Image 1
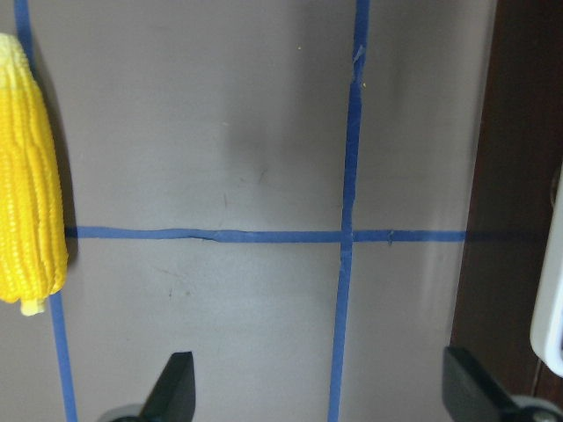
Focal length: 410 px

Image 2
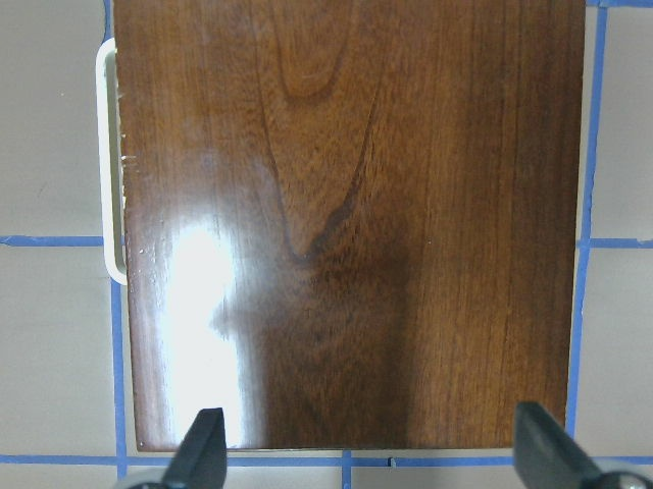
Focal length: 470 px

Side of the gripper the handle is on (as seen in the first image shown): right
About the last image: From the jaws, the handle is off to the left as seen in the photo.
